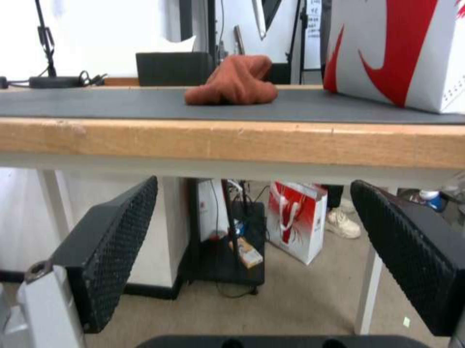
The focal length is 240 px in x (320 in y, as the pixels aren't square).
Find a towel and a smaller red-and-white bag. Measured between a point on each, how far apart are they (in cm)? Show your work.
Towel: at (233, 81), depth ≈ 28.8 cm
Smaller red-and-white bag: at (295, 217), depth ≈ 128.9 cm
Gap across the image ≈ 42.9 cm
Depth gap = 128.9 − 28.8 = 100.1 cm
Total distance = √(gap across the image² + depth gap²) = √(42.9² + 100.1²) = 108.9 cm
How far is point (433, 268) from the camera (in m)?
0.073
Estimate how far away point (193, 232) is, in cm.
117.8
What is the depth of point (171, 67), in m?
0.746
